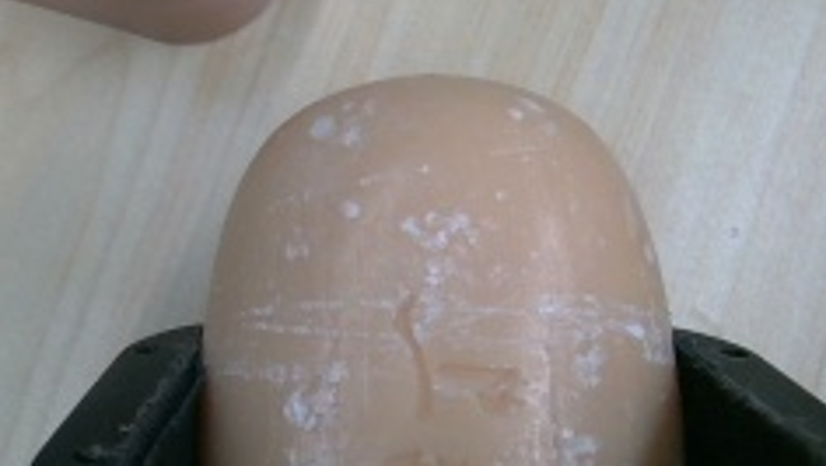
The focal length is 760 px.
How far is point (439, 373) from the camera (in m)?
0.074
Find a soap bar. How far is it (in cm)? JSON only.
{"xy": [442, 457], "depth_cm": 7.2}
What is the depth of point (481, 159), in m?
0.081
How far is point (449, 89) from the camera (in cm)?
8.7
